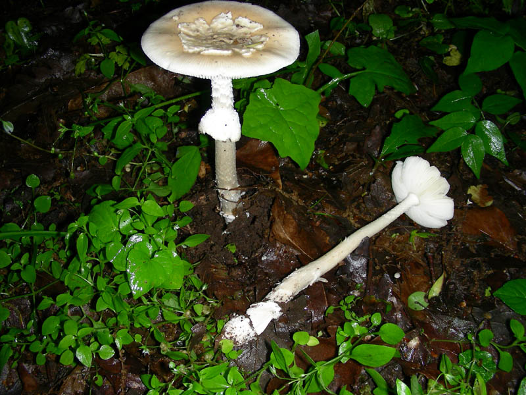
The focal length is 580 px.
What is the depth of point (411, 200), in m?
0.388
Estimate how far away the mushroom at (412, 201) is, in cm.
42.0
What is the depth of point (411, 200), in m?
0.388
